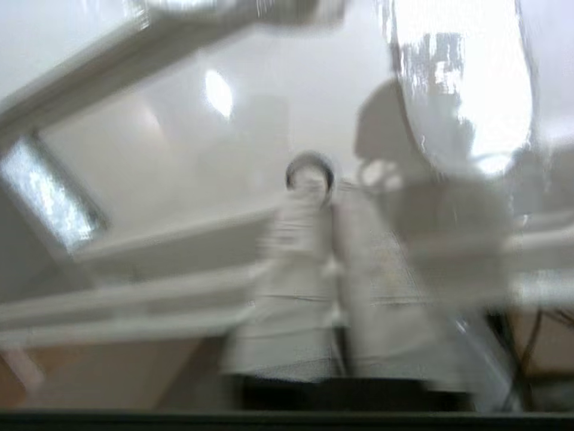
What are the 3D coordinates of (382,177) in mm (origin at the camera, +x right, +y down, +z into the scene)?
(124, -49, 494)

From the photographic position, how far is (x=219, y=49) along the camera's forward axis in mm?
490

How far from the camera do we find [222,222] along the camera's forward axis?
2.052 feet

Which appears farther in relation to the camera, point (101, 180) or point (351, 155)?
point (101, 180)

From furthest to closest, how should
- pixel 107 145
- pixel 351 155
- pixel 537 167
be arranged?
1. pixel 107 145
2. pixel 351 155
3. pixel 537 167

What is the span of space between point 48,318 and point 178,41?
0.48 metres

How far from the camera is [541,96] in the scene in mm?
392

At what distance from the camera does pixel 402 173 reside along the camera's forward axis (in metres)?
0.48

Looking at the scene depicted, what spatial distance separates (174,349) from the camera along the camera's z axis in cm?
116.4

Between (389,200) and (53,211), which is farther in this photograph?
(53,211)

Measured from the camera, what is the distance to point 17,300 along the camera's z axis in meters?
0.77

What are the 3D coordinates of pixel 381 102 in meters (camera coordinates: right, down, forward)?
(0.112, -0.133, 0.451)

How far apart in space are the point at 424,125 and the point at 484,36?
93mm

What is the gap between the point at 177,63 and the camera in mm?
520

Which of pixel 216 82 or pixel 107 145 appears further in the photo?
pixel 107 145

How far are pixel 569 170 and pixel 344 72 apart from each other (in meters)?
0.26

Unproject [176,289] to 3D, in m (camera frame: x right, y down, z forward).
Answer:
(-0.145, 0.098, 0.515)

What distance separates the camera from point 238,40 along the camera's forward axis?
1.564 ft

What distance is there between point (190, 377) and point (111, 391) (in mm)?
231

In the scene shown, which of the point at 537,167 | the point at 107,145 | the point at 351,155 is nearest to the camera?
the point at 537,167

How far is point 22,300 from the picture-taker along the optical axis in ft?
2.51

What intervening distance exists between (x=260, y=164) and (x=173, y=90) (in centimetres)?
15.8

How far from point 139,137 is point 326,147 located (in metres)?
0.30
